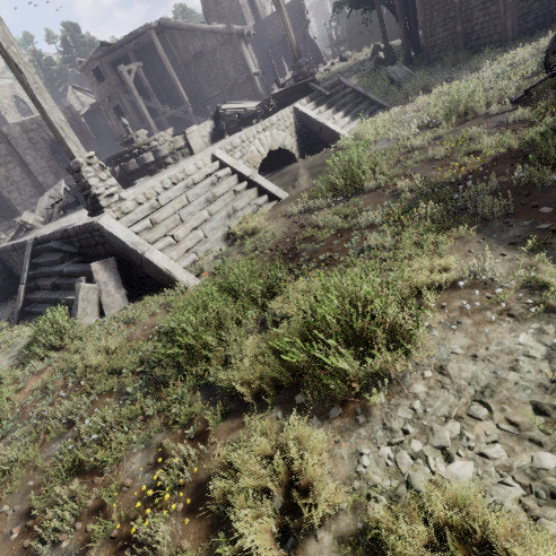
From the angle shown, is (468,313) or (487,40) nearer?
(468,313)

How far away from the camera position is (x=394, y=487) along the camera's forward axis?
7.57 feet

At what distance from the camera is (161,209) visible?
8018mm

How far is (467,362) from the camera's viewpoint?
2933mm

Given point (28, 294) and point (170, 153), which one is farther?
point (170, 153)

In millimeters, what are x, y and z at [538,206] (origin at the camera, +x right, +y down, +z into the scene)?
(3115, -854, 4414)

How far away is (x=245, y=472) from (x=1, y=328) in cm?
937

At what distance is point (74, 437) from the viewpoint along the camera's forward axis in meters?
4.13

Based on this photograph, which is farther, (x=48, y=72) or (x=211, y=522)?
(x=48, y=72)

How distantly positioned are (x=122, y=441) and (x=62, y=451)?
0.80 meters

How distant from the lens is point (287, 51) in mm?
42540

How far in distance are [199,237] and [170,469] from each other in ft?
17.8

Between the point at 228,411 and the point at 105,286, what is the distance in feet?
15.9

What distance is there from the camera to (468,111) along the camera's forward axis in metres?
8.52

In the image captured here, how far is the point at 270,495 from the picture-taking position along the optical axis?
8.53ft

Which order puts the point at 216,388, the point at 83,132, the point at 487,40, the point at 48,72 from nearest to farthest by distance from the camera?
the point at 216,388 → the point at 487,40 → the point at 83,132 → the point at 48,72

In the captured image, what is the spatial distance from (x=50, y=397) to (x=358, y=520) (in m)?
4.74

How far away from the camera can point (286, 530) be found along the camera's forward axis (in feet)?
7.69

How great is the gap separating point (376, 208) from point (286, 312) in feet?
8.17

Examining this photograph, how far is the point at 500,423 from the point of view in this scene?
2.42 meters

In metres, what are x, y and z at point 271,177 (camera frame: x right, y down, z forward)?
(-0.22, -3.25, 11.90)

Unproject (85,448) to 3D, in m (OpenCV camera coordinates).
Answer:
(-2.07, 1.82, 3.78)

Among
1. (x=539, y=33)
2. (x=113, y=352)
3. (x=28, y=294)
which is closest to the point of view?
(x=113, y=352)
